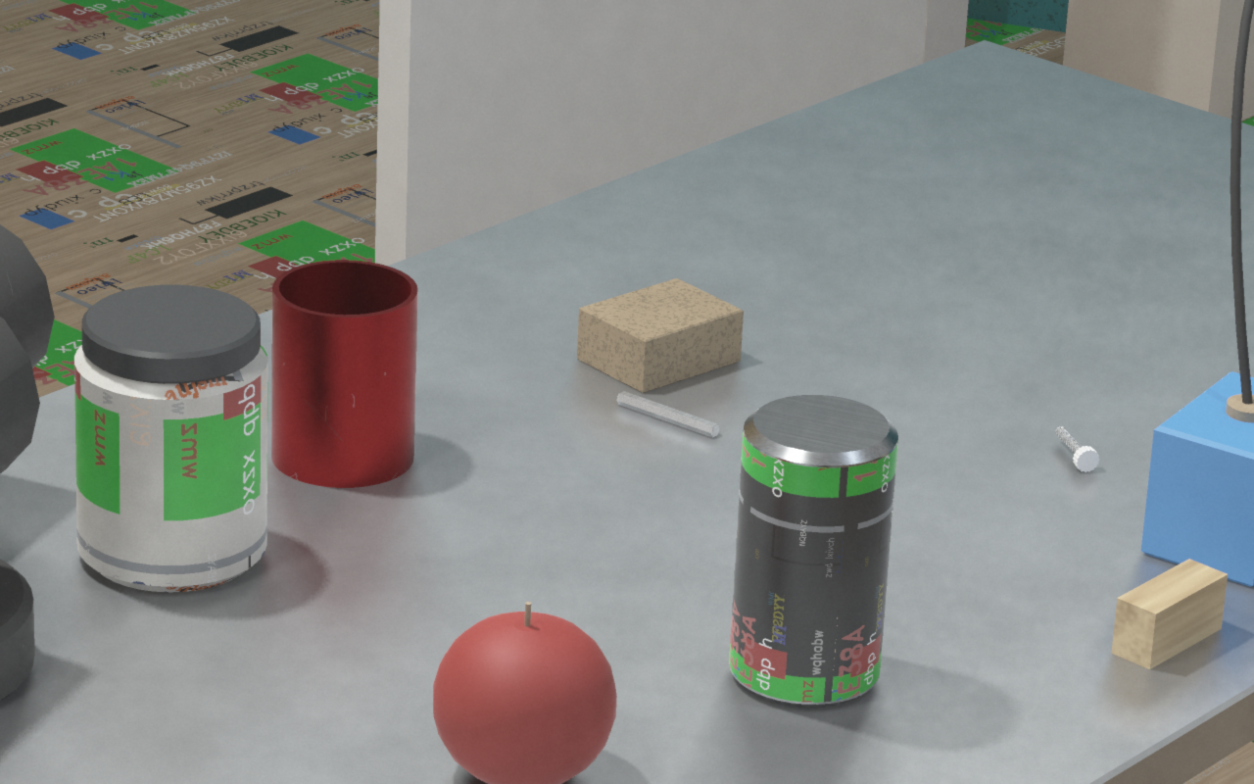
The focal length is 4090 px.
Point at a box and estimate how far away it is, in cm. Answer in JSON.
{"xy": [659, 334], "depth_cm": 204.5}
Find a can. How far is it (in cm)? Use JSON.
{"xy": [812, 550], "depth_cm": 172.7}
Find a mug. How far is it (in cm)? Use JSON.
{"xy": [344, 372], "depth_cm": 191.3}
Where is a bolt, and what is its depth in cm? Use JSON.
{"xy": [1081, 454], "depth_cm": 198.4}
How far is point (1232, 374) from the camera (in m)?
1.94
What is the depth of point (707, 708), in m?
1.76
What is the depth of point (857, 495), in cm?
172.0
